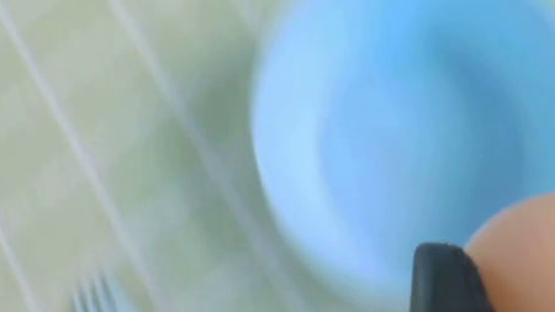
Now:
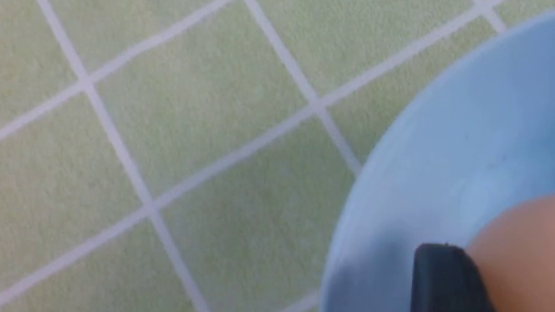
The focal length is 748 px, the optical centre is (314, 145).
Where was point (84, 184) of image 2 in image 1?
[133, 91]
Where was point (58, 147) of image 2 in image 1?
[116, 71]
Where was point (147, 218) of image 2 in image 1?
[171, 108]
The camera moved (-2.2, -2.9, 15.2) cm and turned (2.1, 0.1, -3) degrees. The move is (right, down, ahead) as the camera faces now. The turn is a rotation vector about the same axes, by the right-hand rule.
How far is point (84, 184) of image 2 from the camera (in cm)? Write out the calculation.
Same point in image 1: (133, 91)
Lens distortion: small
Without the rotation = (133, 91) rotated by (-2.1, -0.1, 3) degrees = (134, 109)
Disparity in y = 109 - 184 = -75 px
Pixels from centre = 109 - 145 = -36 px
Depth = (focal length * move down - pixels from centre * move ahead) / disparity = (748 * (-2.9) - (-36) * 15.2) / (-75) = (-2169.2 - (-547.2)) / (-75) = -1622 / (-75) = 21.6 cm
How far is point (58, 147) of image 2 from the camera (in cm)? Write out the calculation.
Same point in image 1: (116, 71)
Lens distortion: small
Without the rotation = (116, 71) rotated by (-2.1, -0.1, 3) degrees = (119, 88)
Disparity in x = 119 - 58 = 61 px
Pixels from centre = 119 - 314 = -195 px
Depth = (focal length * move right - pixels from centre * move ahead) / disparity = (748 * (-2.2) - (-195) * 15.2) / 61 = (-1645.6 - (-2964)) / 61 = 1318.4 / 61 = 21.6 cm
